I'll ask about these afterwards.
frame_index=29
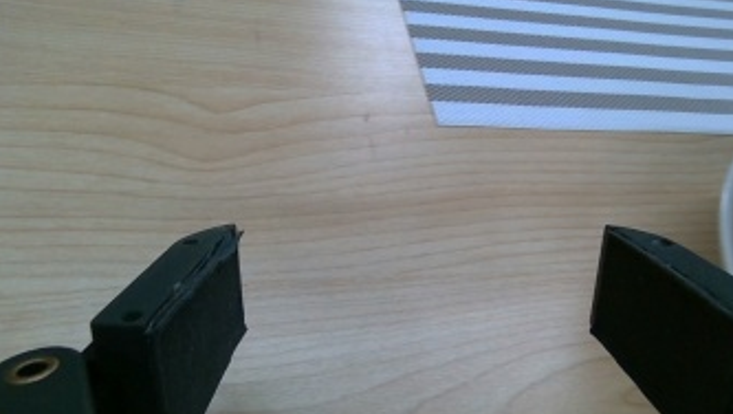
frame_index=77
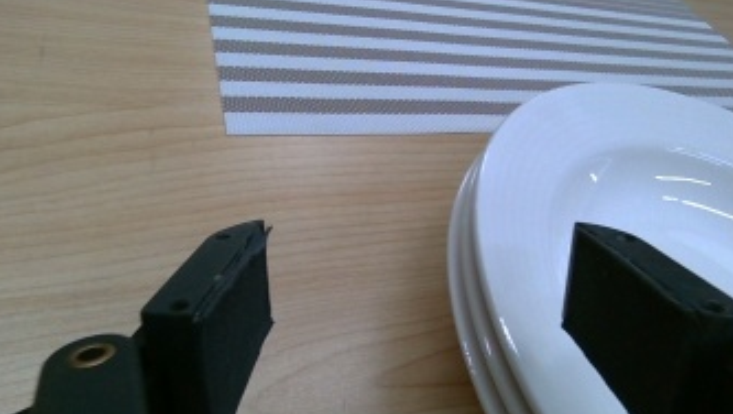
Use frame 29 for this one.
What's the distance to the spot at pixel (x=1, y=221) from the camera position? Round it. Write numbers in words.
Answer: Fourteen centimetres.
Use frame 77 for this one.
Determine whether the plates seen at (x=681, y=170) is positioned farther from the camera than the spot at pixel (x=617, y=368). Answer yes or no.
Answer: Yes.
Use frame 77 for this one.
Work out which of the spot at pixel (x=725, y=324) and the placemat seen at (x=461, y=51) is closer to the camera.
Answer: The spot at pixel (x=725, y=324).
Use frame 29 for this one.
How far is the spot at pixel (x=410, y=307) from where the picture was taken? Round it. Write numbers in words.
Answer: Fifteen centimetres.
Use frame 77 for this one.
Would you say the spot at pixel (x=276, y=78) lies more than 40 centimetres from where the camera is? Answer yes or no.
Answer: No.
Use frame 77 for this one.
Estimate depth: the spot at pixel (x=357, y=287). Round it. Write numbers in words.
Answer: Seventeen centimetres.
